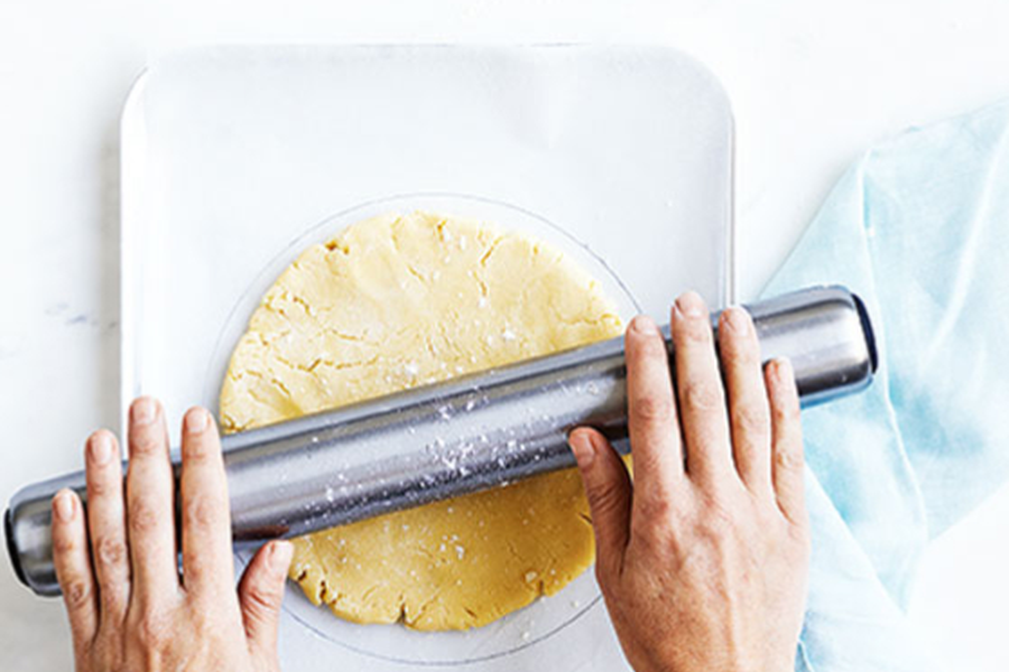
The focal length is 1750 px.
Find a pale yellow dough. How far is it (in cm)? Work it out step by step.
Location: (407, 344)
Endpoints: (392, 217), (453, 629)
Apparent span = sqrt((453 - 392)**2 + (629 - 217)**2) = 416 px
Physical span ~ 18.7 cm
Distance = focal length * physical span / apparent span = 1750 * 18.7 / 416 = 78.7 cm
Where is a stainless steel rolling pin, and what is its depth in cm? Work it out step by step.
Location: (459, 432)
Endpoints: (11, 548), (870, 324)
Apparent span = sqrt((870 - 11)**2 + (548 - 324)**2) = 888 px
Physical span ~ 37.4 cm
Distance = focal length * physical span / apparent span = 1750 * 37.4 / 888 = 73.7 cm
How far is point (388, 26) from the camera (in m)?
0.829
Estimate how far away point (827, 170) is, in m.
0.832
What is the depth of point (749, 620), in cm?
72.8
